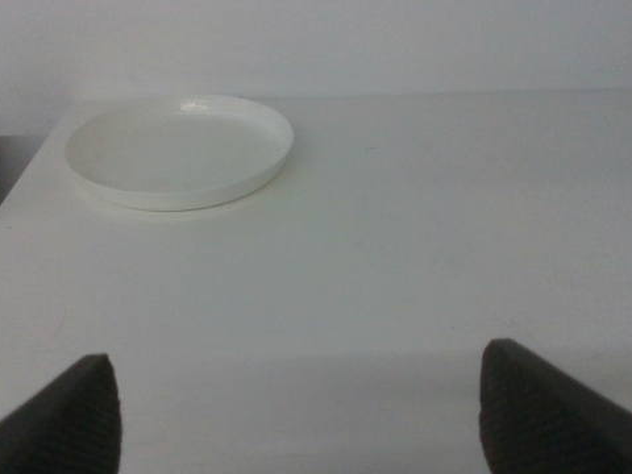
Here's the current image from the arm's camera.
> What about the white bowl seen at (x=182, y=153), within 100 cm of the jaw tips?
yes
